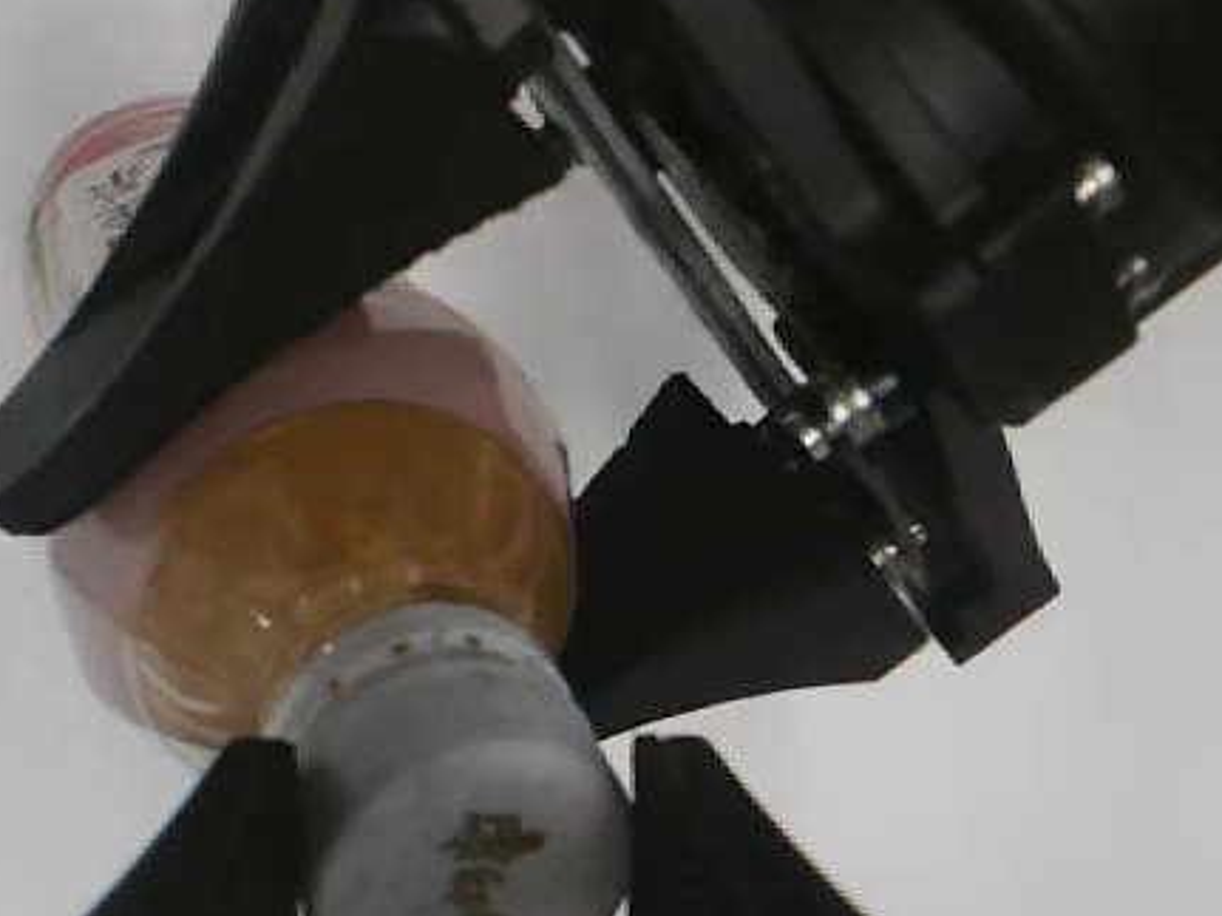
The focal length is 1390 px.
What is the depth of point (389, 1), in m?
0.116
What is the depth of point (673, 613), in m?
0.178
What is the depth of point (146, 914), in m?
0.089
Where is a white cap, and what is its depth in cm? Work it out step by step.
Pixel: (466, 809)
Opposite edges: (306, 835), (612, 774)
Size in pixels = √((612 − 306)² + (835 − 774)²) = 312 px
True size ≈ 2.5 cm
Distance from the camera = focal length × true size / size in pixels = 1390 × 2.5 / 312 = 11.1 cm
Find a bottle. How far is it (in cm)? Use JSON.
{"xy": [335, 574], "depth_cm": 13.7}
